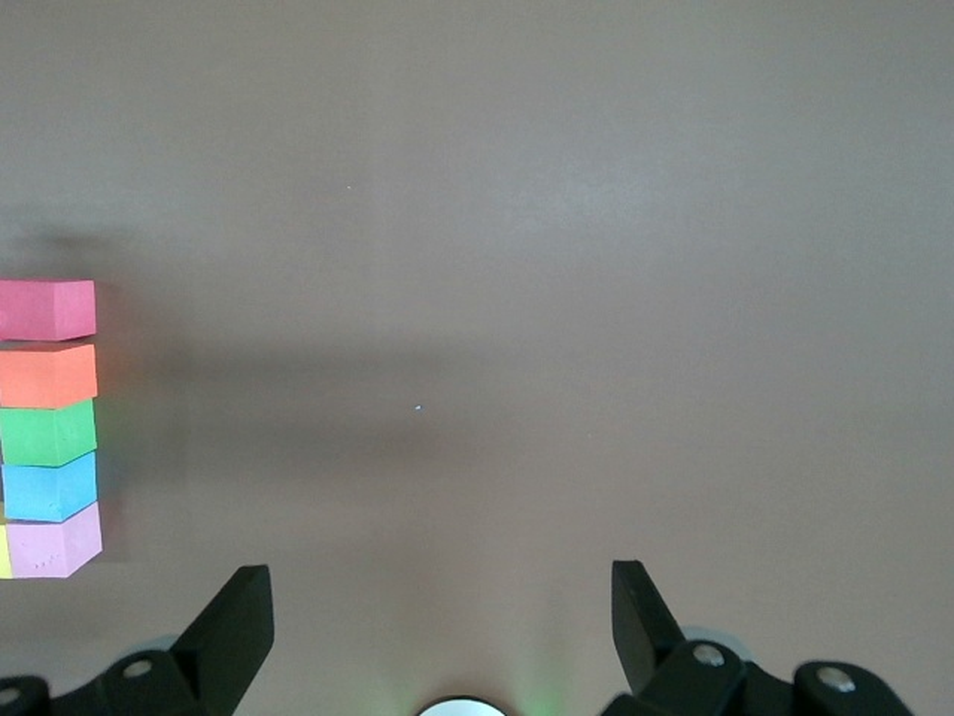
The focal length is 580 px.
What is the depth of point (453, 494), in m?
0.67
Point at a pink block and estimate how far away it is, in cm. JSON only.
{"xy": [40, 309], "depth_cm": 57.4}
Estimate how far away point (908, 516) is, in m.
0.67
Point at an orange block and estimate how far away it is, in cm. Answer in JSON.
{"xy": [40, 373], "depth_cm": 58.2}
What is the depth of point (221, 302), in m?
0.63
